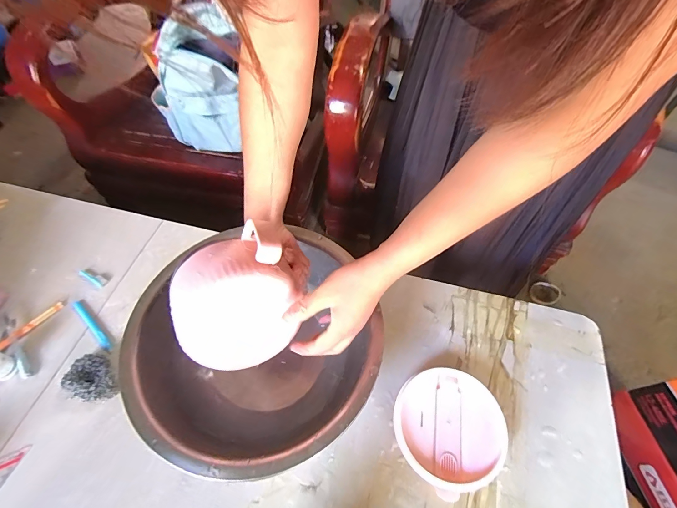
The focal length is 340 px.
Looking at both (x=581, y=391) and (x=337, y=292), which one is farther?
(x=581, y=391)

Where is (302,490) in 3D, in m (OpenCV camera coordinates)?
(-0.045, 0.298, 0.425)

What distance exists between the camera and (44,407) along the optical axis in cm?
48.0

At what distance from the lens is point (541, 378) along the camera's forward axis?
50.4 cm

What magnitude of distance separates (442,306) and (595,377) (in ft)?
0.781

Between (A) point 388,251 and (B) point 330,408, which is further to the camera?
(B) point 330,408

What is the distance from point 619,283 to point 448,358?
0.994 metres

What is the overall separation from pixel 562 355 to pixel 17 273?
934 mm

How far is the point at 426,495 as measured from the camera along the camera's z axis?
42.1 centimetres

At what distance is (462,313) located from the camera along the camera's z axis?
0.556m

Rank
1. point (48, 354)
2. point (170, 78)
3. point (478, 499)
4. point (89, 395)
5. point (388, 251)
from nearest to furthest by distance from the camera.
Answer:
point (388, 251)
point (478, 499)
point (89, 395)
point (48, 354)
point (170, 78)

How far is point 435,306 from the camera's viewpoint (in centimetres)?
56.2

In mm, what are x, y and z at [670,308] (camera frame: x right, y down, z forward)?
(1054, 173, 1069)

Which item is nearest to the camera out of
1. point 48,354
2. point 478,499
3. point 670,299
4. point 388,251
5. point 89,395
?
point 388,251

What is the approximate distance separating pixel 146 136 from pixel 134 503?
0.954 meters

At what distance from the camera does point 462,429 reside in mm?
448

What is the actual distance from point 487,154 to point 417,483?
402mm

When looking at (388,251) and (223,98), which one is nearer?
(388,251)

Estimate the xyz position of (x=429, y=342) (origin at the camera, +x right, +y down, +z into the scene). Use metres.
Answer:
(0.143, 0.139, 0.530)

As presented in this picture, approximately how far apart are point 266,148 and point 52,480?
1.659 feet

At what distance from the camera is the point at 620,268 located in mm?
1169

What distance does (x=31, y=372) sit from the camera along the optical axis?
0.501 metres

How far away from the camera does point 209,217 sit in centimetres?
96.5
